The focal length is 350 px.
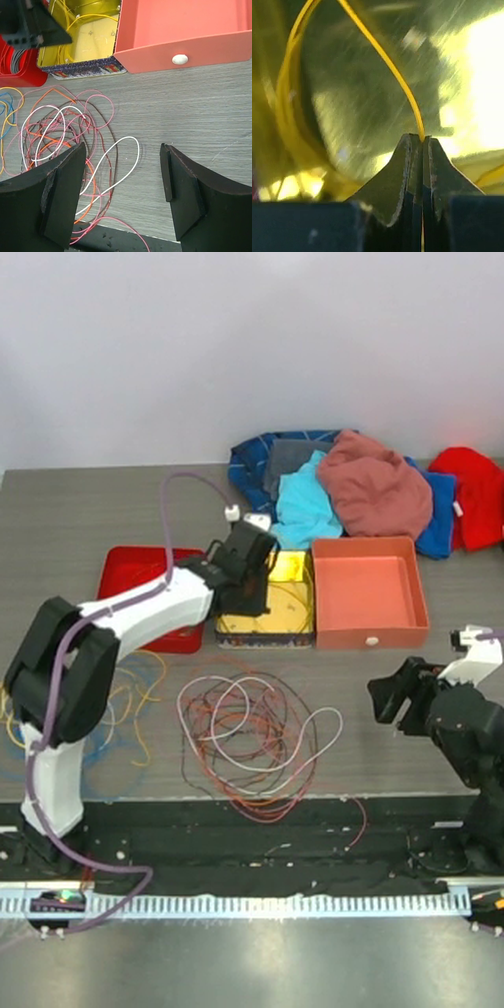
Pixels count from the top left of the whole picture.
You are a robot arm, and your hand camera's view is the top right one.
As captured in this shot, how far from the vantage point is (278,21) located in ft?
0.58

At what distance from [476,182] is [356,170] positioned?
0.07 meters

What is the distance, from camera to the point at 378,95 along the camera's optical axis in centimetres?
18.9

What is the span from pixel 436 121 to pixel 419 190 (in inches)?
4.29

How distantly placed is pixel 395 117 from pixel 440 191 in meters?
0.11

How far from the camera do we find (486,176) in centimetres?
20.0

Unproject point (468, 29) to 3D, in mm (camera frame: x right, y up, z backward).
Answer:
(48, 51, -178)

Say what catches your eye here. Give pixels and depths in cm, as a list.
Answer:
- yellow tray [500,55]: 18.1 cm

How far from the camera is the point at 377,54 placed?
0.18 m

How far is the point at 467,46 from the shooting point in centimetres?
18.0

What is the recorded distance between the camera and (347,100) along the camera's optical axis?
19.0 centimetres

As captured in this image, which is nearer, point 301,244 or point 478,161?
point 301,244

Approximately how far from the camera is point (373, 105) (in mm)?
190

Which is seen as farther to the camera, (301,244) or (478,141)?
(478,141)

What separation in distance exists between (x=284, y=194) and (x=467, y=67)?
11.1 cm

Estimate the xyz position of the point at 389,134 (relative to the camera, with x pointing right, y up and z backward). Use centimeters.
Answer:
(0.7, -0.5, -19.5)

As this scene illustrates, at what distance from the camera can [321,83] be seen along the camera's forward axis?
0.19 metres
